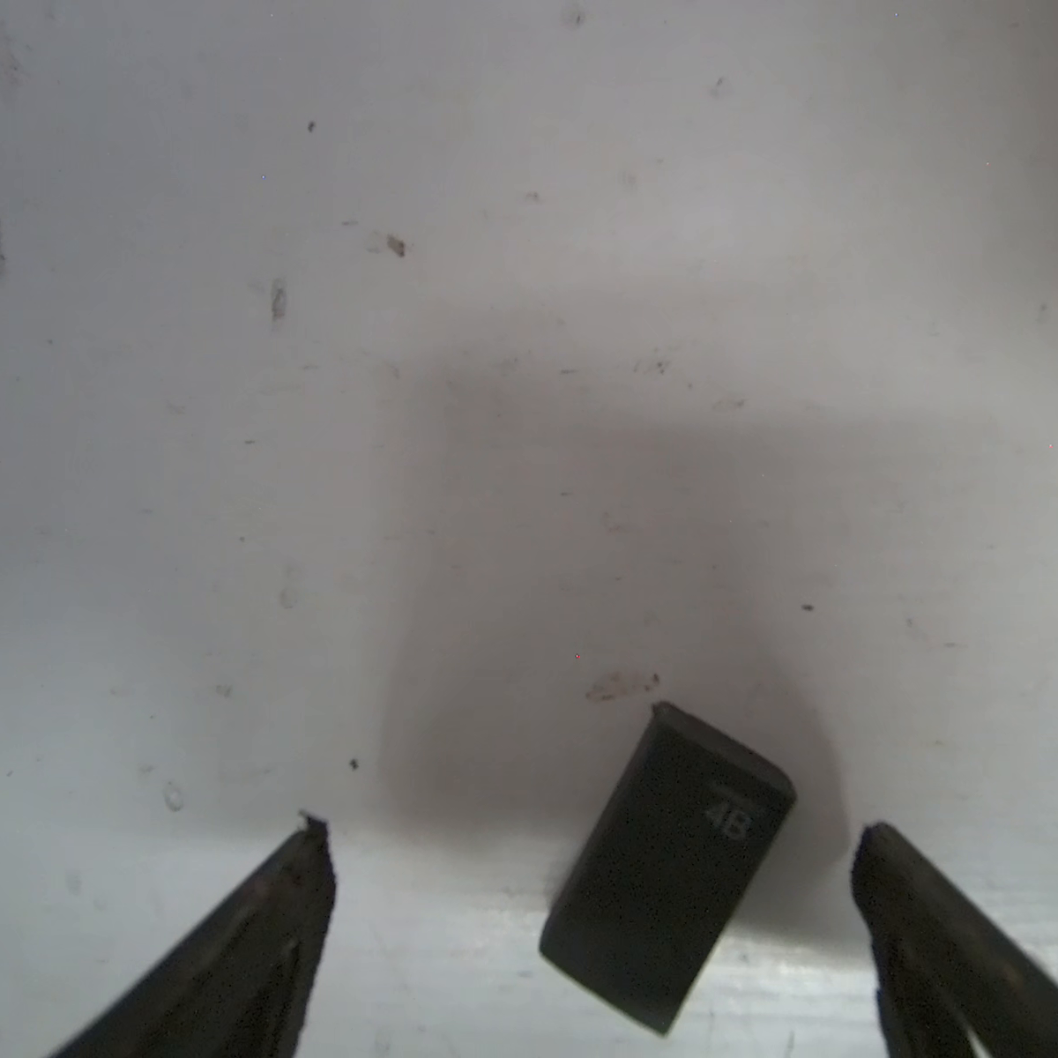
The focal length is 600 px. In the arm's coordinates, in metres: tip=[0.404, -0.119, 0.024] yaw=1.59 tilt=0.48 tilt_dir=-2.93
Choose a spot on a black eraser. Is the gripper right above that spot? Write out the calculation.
Black eraser: at (665, 871)
Going straight down, the gripper lands at: (586, 840)
Offset right in the picture ~ 0.013 m
Offset up in the picture ~ -0.004 m
Picture right, in the arm's axes = (cos(yaw), sin(yaw)) = (cos(1.59), sin(1.59)) = (-0.019, 1.000)
Picture up, in the arm's axes = (-sin(yaw), cos(yaw)) = (-1.000, -0.019)
Move = offset right * picture right + offset up * picture up = 0.013 * (-0.019, 1.000) + (-0.004) * (-1.000, -0.019) = (0.004, 0.013) m
Goal = tip + move = (0.404, -0.119) + (0.004, 0.013) = (0.408, -0.106) m
Distance to move = sqrt(0.004**2 + 0.013**2) = 0.014 m
Lined up (within 0.02 m)? 0.014 < 0.02, so yes
